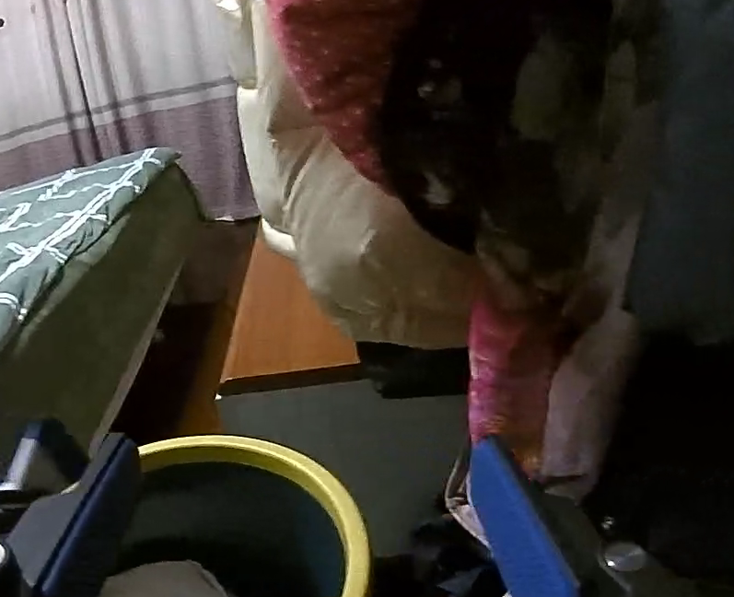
depth of pixel (x=602, y=308)
Use m.
0.21 m
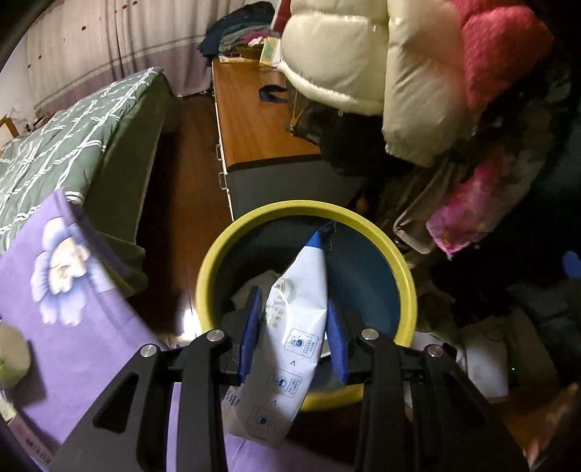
depth of pixel (x=454, y=151)
Use m.
0.21 m
